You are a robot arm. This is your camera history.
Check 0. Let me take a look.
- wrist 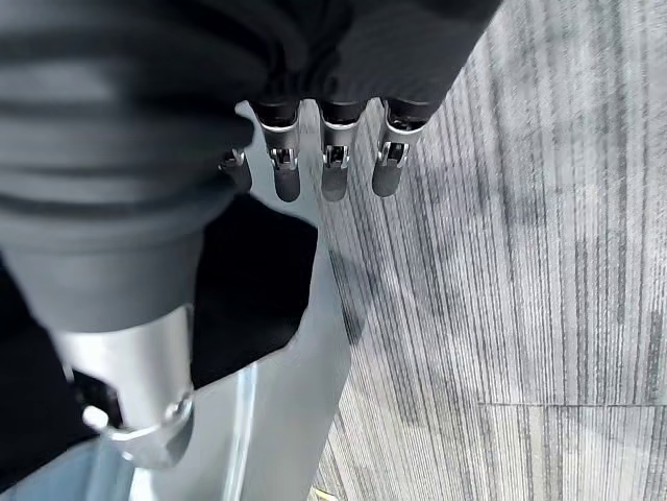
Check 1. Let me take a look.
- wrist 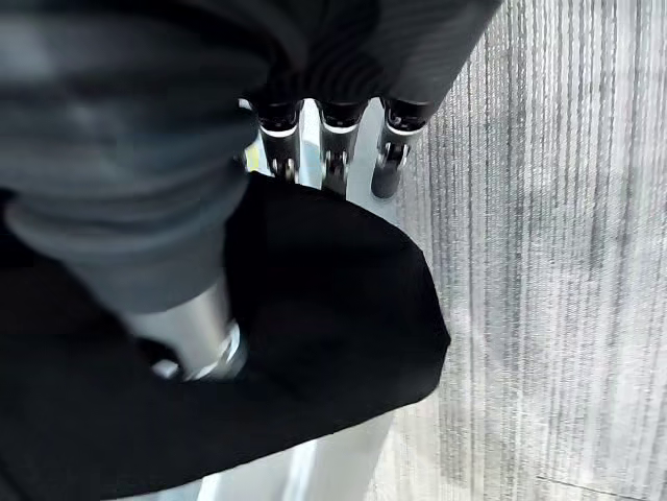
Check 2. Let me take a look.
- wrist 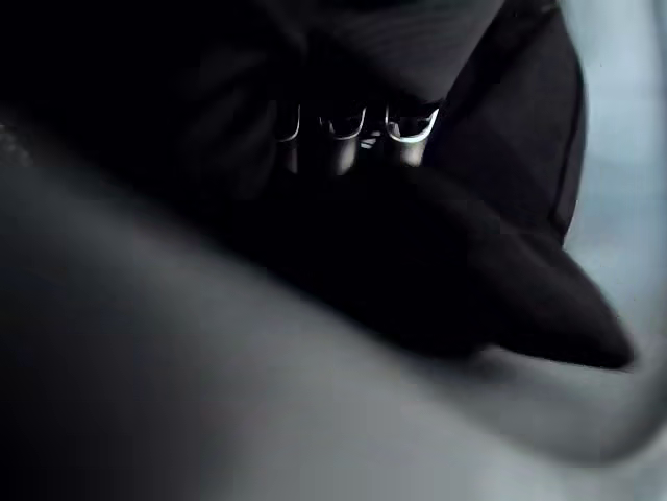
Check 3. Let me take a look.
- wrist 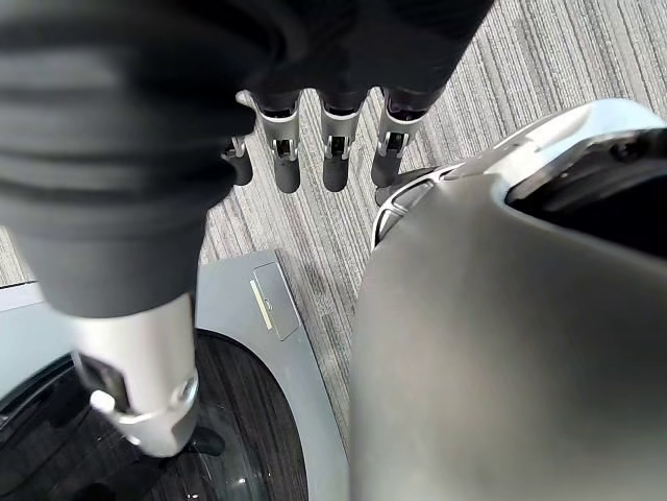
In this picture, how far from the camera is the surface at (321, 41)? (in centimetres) 6.6 cm
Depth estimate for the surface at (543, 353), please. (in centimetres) 6.6 cm
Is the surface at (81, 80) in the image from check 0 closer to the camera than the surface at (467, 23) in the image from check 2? yes
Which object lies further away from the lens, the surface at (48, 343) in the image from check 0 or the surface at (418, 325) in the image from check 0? the surface at (418, 325) in the image from check 0
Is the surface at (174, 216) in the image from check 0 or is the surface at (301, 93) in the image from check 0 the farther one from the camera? the surface at (301, 93) in the image from check 0
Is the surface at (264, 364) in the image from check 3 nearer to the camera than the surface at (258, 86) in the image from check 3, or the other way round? the surface at (258, 86) in the image from check 3
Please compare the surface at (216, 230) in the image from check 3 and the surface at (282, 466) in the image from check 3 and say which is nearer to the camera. the surface at (282, 466) in the image from check 3
